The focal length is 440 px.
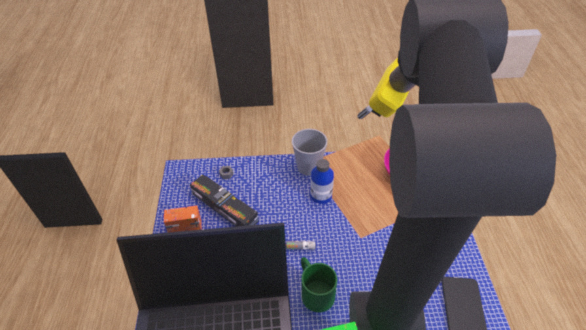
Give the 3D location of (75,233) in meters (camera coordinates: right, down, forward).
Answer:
(-1.048, 0.329, 2.140)

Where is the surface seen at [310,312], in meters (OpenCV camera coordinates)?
(0.035, 0.302, 0.909)

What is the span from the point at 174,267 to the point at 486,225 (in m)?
1.74

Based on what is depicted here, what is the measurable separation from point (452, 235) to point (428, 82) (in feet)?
0.50

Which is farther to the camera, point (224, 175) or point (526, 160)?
point (224, 175)

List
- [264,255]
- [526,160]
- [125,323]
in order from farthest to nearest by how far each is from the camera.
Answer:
[125,323], [264,255], [526,160]

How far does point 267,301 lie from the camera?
0.91 meters

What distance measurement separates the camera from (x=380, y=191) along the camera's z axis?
3.680 feet

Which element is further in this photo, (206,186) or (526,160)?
(206,186)

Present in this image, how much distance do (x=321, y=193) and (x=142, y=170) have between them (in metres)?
1.61

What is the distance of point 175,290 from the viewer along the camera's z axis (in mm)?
885

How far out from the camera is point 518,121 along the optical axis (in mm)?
341

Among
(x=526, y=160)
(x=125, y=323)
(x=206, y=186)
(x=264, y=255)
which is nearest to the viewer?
(x=526, y=160)

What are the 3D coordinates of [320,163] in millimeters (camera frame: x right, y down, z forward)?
(64, -4, 1030)

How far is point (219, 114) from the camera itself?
2.71m

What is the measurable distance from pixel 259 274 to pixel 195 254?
0.13 m

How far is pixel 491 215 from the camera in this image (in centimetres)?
36.3

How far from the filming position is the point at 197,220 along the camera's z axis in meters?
1.01

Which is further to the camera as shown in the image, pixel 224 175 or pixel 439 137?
pixel 224 175

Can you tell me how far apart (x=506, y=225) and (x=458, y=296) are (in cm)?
140.1

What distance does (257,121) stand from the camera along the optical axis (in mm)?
2669

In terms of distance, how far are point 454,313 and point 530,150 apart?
2.169 feet

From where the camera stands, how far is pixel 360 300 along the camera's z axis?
69.4cm
